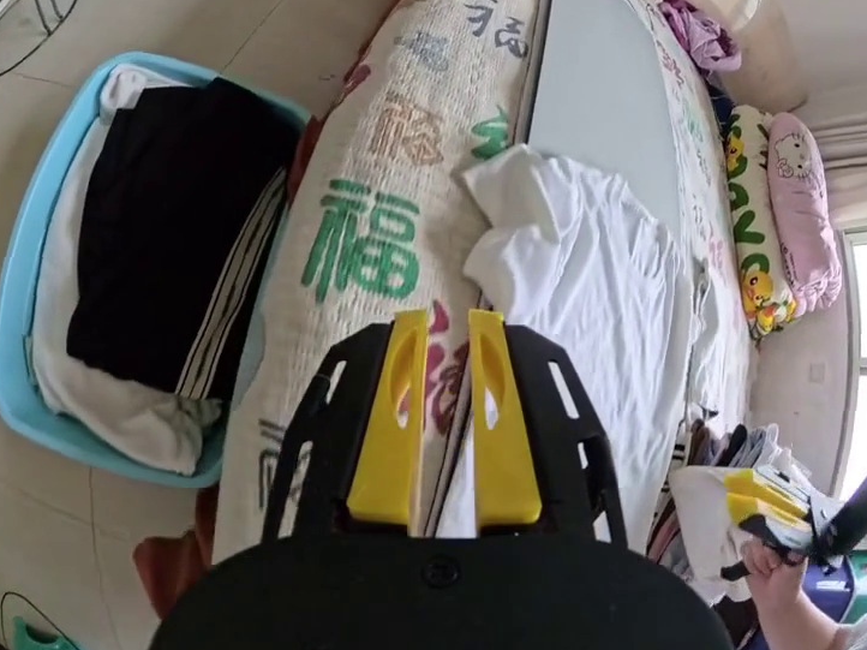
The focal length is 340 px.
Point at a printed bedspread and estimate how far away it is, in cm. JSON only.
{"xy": [380, 225], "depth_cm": 29.7}
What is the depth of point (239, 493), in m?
0.223
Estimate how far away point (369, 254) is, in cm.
28.8
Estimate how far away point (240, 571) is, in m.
0.041
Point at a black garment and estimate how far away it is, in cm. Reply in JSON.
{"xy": [187, 189], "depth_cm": 33.3}
